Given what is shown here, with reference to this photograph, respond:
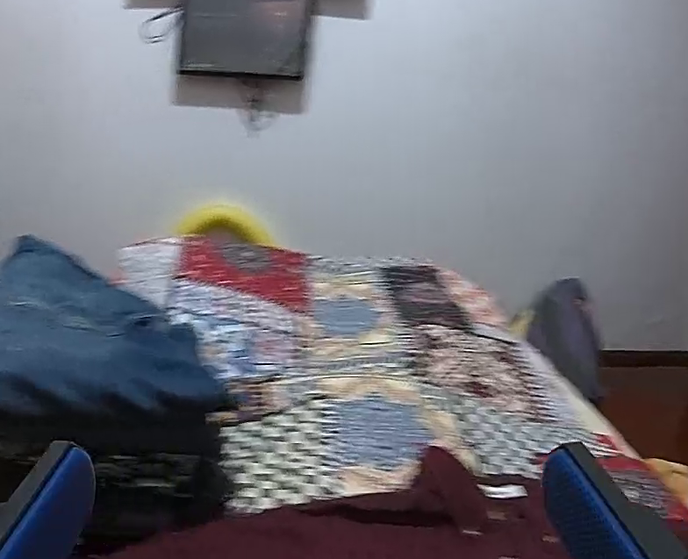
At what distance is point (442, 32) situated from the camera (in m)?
1.621

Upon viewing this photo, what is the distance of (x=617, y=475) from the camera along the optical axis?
0.584m

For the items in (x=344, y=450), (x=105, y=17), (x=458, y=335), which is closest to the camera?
(x=344, y=450)

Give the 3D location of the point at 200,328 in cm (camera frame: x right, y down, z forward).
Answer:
(-21.9, 7.5, 80.1)

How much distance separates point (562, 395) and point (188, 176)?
130.9 centimetres

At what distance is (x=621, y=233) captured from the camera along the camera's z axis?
6.374ft

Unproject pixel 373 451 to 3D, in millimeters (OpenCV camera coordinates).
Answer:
(33, 185, 562)

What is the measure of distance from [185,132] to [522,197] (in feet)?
3.846

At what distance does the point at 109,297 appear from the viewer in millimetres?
517

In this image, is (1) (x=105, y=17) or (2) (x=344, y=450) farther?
(1) (x=105, y=17)

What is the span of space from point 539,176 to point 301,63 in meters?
0.917

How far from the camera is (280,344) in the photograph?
0.852 m

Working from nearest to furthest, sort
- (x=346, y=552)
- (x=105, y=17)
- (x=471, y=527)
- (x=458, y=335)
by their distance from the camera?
(x=346, y=552) < (x=471, y=527) < (x=458, y=335) < (x=105, y=17)

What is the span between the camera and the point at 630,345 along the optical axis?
2.124 meters

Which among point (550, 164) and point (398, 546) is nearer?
point (398, 546)

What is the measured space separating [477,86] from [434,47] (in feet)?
0.640

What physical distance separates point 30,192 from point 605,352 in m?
2.322

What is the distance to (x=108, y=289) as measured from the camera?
0.536 metres

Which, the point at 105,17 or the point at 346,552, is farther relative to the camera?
the point at 105,17

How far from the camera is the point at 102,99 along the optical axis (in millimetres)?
1542

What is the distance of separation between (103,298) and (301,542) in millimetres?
311

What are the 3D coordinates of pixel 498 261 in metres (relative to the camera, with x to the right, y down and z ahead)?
(0.563, -0.069, 1.903)

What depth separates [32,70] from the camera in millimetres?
1468
